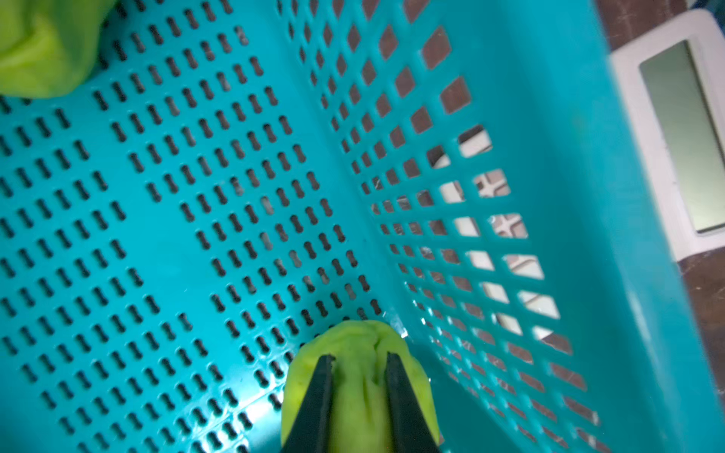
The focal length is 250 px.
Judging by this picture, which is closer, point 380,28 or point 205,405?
point 380,28

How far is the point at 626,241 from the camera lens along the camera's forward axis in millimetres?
47

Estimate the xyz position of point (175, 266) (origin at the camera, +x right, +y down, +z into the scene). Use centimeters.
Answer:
(-9.4, 2.1, 13.1)

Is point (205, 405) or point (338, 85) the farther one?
point (205, 405)

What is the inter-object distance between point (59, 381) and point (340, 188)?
0.167 metres

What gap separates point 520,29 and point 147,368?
194 mm

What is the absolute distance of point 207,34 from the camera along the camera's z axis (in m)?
0.126

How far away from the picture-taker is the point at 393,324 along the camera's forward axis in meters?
0.149

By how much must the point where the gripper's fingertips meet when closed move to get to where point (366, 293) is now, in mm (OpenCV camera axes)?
(5, -13, 51)

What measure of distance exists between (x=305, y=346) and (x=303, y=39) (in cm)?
12.3

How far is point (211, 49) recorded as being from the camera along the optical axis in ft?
0.417

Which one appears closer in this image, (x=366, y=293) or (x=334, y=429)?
(x=334, y=429)

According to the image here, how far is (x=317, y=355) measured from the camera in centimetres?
10.3

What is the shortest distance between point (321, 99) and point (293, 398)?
12.0cm

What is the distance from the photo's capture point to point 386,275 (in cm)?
14.5

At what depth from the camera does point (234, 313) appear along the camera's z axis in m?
0.137

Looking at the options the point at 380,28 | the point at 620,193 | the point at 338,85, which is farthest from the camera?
the point at 338,85

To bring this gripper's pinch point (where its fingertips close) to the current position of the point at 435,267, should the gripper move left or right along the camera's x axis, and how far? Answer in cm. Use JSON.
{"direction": "right", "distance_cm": 3.2}

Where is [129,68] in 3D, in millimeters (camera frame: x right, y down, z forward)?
(-110, -69, 123)

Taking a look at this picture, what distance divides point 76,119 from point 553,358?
0.212 metres

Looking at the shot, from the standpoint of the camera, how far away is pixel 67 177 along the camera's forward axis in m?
0.122

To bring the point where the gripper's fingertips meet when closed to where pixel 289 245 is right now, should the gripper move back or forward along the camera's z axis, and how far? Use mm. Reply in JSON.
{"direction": "forward", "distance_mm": 44}

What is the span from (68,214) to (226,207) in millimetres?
72

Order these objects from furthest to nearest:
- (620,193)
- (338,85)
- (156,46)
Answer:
(156,46) → (338,85) → (620,193)

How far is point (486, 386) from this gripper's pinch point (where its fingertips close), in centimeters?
6.0

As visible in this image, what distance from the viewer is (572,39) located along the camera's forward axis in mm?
42

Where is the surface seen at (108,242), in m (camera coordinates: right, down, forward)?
(-0.123, 0.009, 0.126)
